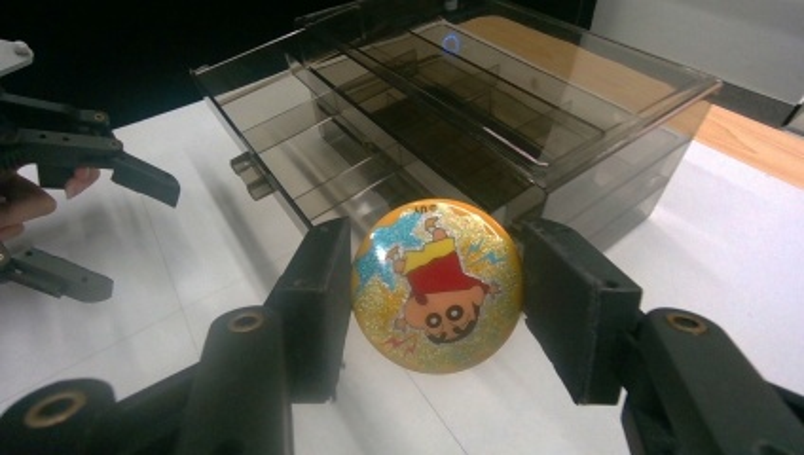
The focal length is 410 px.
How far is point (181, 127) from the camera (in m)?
0.392
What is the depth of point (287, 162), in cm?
34.8
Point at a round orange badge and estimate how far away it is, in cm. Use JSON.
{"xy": [437, 270], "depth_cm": 8.4}
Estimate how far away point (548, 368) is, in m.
0.216
